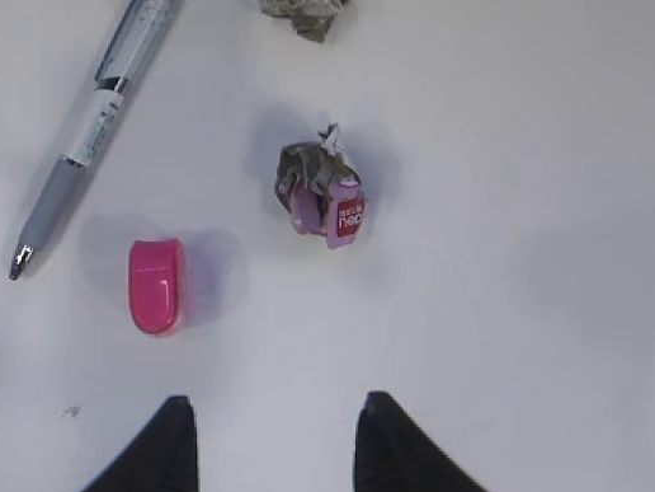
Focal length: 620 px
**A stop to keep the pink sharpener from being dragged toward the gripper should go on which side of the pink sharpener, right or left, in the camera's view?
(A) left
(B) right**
B

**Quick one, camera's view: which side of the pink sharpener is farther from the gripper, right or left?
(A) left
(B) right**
A

